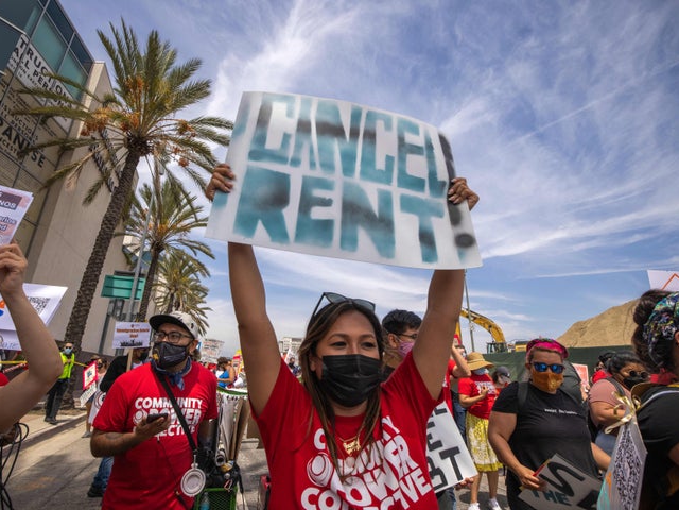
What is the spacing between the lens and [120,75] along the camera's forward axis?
1230 cm

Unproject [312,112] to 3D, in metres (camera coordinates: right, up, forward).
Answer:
(-0.13, 0.70, 1.95)

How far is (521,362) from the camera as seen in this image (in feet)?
53.1

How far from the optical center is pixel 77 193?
1815cm

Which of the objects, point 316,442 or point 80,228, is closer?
point 316,442

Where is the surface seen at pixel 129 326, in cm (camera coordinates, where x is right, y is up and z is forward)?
(-371, -127, 712)

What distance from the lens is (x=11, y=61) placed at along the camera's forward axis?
44.2 feet

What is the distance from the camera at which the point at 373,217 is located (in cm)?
180

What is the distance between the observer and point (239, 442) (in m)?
3.13

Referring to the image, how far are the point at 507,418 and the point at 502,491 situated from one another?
4264mm

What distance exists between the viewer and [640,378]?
12.2 ft

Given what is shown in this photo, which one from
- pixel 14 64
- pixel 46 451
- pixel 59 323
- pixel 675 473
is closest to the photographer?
pixel 675 473

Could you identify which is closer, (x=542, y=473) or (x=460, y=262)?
(x=460, y=262)

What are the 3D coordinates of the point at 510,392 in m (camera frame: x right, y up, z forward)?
(1.36, -1.09, 3.16)

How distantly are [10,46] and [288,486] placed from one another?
56.8ft

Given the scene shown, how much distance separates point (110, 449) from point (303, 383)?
1.60 meters

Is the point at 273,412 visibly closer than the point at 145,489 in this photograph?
Yes

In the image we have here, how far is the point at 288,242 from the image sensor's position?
1.64 m

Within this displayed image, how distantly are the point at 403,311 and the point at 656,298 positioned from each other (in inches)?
67.2

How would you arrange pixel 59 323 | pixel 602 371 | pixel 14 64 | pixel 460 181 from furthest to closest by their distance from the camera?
pixel 59 323, pixel 14 64, pixel 602 371, pixel 460 181

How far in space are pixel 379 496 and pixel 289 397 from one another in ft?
1.52

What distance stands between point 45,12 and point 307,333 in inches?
754

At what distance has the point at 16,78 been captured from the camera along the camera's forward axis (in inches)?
541
